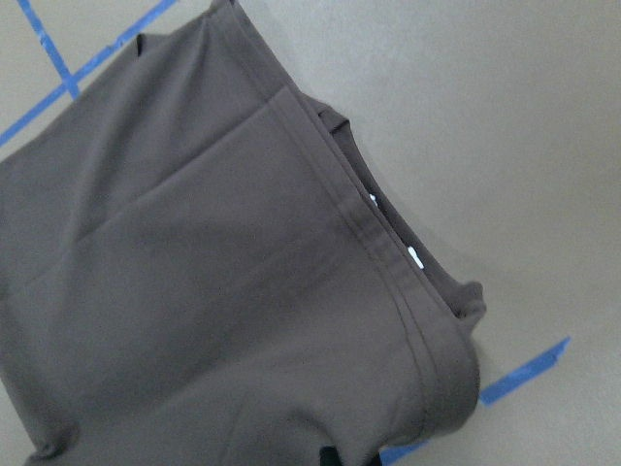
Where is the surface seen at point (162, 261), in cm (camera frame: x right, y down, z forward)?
(-11.6, 2.3, 34.9)

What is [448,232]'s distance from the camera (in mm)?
315

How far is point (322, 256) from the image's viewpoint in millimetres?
328

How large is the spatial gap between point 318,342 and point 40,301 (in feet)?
0.780

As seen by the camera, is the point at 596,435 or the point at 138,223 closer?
the point at 596,435

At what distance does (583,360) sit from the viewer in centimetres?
28.7

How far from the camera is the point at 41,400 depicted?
0.363 meters

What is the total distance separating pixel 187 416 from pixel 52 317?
5.59 inches

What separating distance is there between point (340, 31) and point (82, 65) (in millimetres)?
233

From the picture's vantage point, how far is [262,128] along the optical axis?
35.0 centimetres

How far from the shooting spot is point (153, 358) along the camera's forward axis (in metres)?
0.340

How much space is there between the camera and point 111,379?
347 mm

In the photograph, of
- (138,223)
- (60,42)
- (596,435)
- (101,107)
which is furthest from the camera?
(60,42)

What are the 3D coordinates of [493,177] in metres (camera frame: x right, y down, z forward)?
(0.127, -0.038, 0.313)

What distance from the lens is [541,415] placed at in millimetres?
289

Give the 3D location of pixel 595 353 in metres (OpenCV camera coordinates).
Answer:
(0.181, 0.078, 0.286)

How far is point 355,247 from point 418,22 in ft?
0.576

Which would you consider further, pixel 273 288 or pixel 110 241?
pixel 110 241

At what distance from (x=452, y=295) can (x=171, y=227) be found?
8.44 inches

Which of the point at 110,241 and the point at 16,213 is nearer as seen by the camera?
the point at 110,241

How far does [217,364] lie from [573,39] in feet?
1.128

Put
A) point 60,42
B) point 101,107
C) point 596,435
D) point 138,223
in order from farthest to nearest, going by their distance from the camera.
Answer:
1. point 60,42
2. point 101,107
3. point 138,223
4. point 596,435

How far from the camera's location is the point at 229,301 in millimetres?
333
